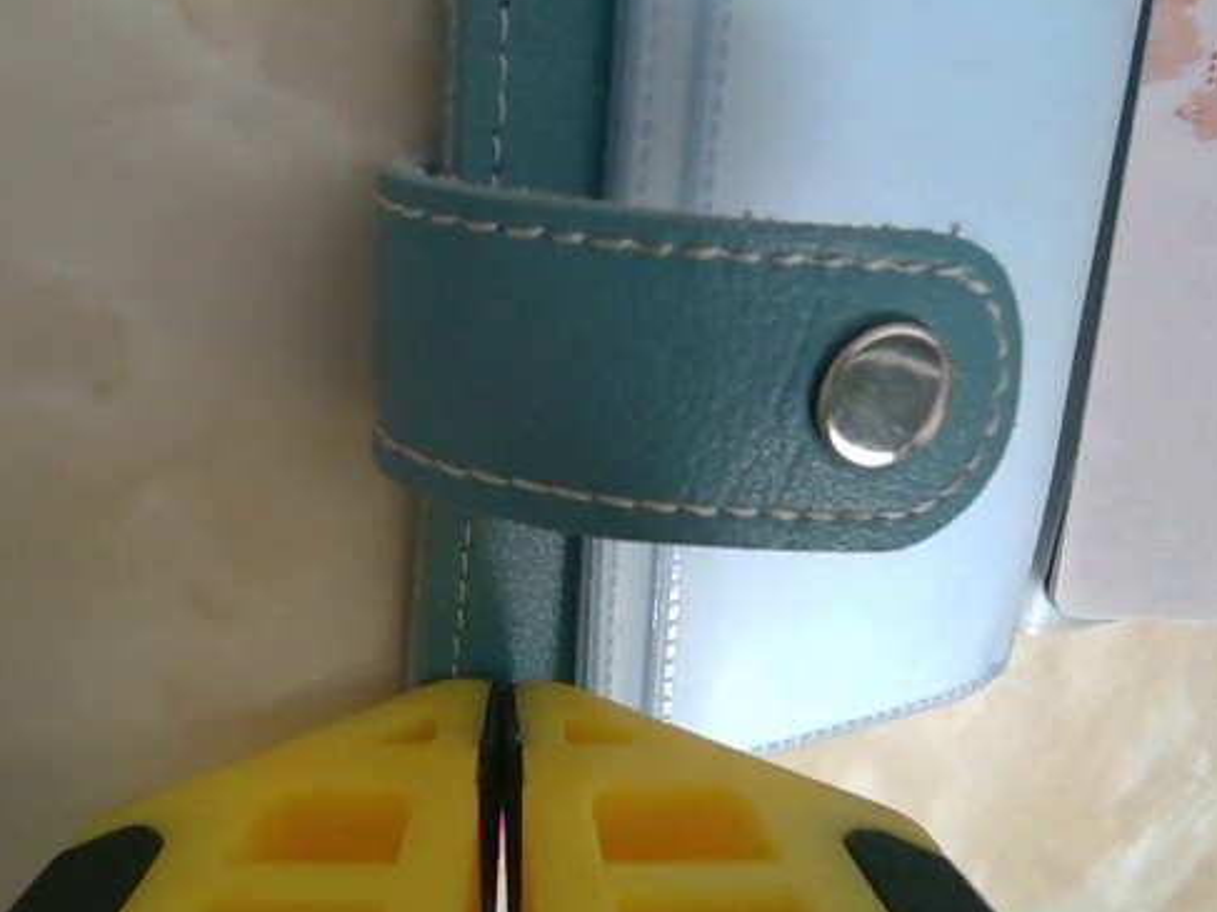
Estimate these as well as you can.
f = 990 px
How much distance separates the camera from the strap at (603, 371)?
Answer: 6.2 centimetres
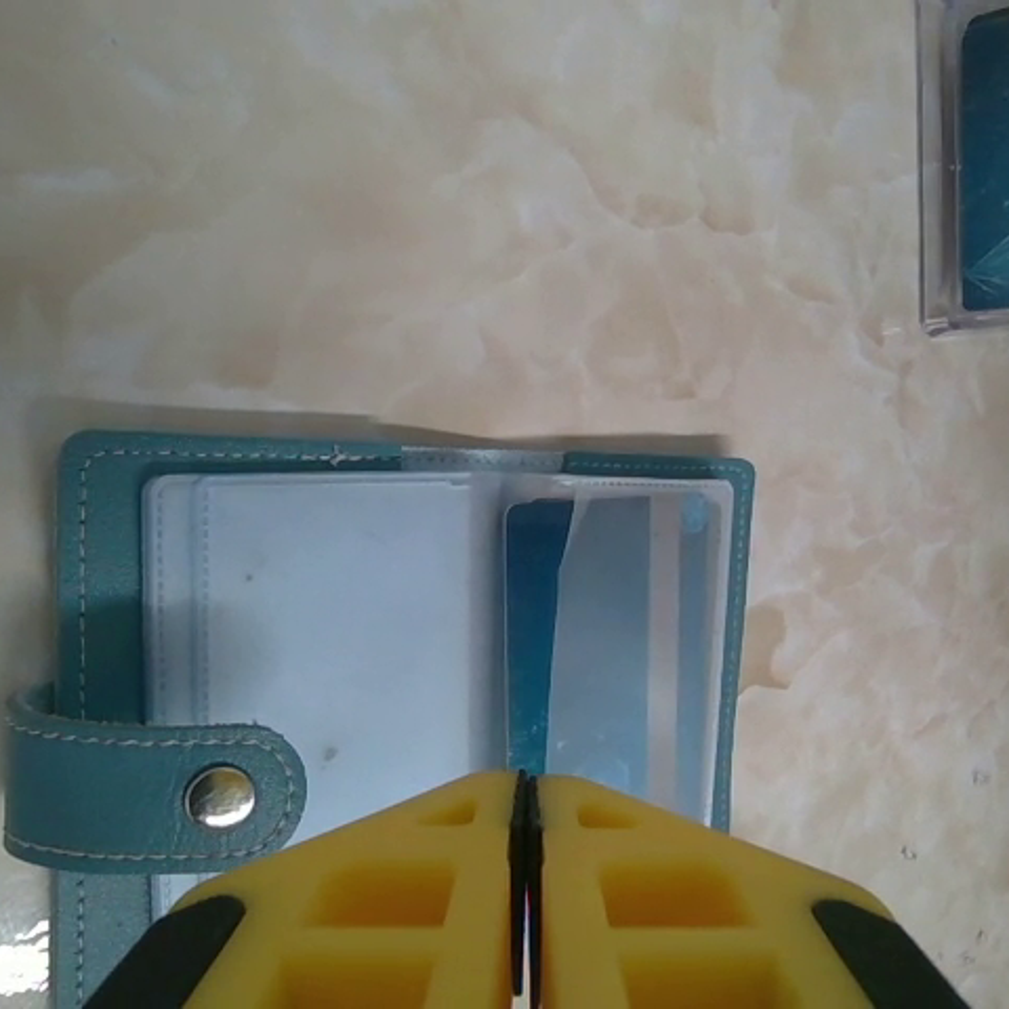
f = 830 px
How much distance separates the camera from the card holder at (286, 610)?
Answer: 14.5 centimetres
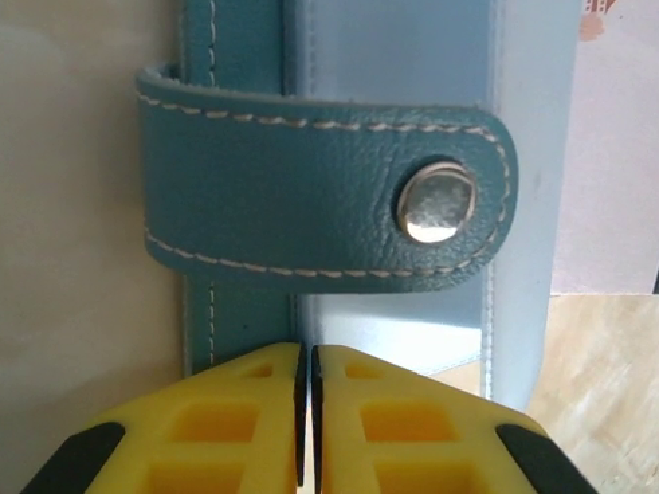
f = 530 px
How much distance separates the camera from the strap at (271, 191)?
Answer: 6.0 centimetres
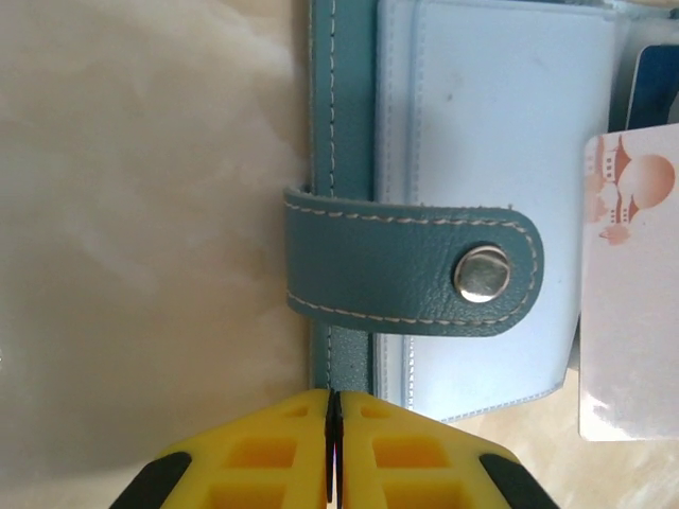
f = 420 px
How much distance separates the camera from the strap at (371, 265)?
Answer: 6.8 centimetres
